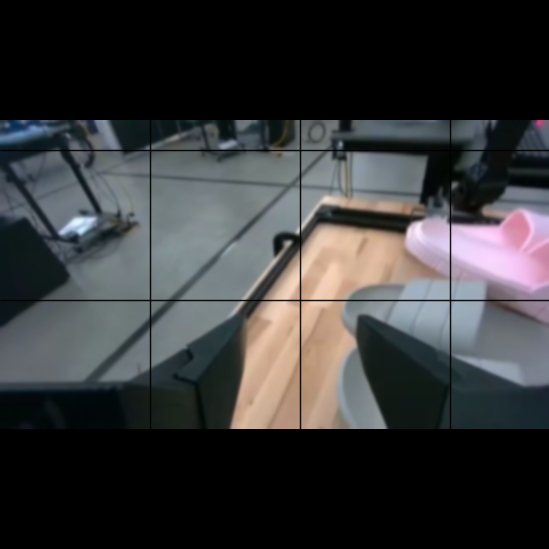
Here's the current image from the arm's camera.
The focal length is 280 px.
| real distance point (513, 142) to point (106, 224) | 318 cm |
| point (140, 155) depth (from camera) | 481 cm |
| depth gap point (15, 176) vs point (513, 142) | 175 cm |
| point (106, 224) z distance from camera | 281 cm |
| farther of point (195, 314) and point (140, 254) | point (140, 254) |
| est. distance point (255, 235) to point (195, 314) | 96 cm |
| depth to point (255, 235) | 247 cm |
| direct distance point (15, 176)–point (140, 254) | 112 cm |
